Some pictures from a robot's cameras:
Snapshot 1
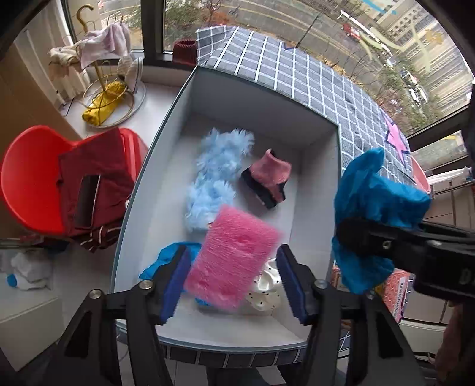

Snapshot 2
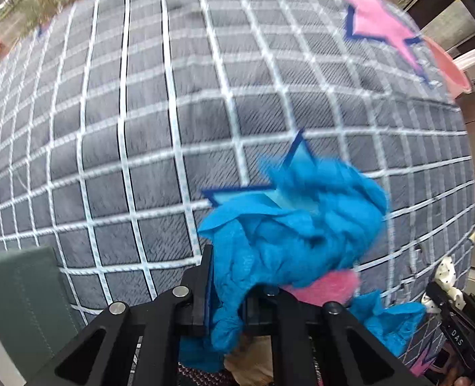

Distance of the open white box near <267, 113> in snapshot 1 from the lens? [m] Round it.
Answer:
0.23 m
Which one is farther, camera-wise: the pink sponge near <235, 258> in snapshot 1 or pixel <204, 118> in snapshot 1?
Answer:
pixel <204, 118> in snapshot 1
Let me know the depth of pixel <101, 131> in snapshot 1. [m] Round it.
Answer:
0.71 m
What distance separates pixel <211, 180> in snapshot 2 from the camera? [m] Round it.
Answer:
0.14 m
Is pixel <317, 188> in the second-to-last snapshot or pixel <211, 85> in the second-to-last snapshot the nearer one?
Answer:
pixel <211, 85> in the second-to-last snapshot
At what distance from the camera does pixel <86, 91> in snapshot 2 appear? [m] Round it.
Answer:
0.14 m
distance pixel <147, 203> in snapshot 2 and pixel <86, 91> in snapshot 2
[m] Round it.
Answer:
0.13 m
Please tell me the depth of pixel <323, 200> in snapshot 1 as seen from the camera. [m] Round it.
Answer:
0.21 m
